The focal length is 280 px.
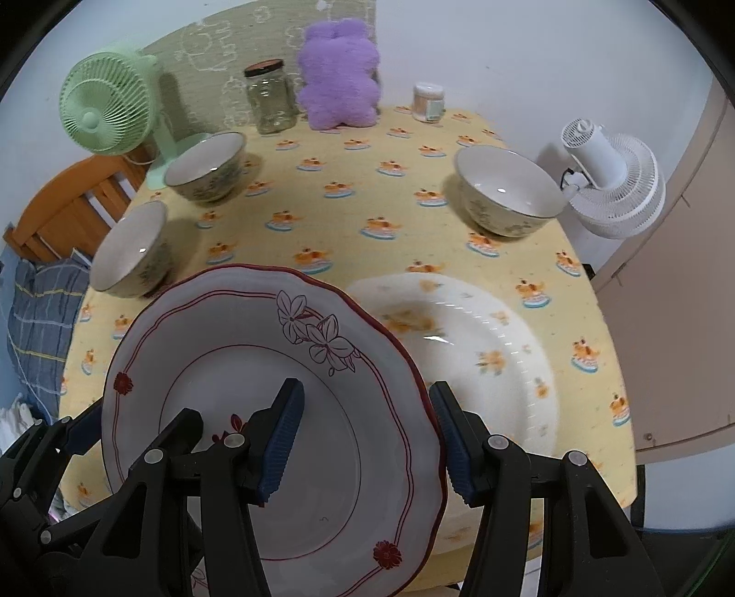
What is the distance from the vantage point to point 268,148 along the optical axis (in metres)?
0.395

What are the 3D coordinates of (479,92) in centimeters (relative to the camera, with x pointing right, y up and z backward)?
(24.2, 47.3, -42.5)

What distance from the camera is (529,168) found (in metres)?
0.260

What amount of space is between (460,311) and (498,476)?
0.158 m

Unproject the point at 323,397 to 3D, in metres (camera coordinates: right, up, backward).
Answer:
(-0.019, -0.037, -0.122)

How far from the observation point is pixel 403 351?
101 millimetres

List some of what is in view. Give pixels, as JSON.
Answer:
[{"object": "white fan", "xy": [611, 184]}]

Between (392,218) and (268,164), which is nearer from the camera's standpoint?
(392,218)

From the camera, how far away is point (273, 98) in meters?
0.356

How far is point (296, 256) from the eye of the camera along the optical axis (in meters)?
0.285

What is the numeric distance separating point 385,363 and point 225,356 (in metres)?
0.081

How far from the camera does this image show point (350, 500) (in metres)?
0.108

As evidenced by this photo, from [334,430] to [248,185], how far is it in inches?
14.34

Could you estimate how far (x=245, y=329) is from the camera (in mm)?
125

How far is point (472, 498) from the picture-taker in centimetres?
6.2

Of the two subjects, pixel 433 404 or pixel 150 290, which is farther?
pixel 150 290

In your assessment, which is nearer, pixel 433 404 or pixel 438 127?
pixel 433 404

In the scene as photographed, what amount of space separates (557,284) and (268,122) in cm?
51.4
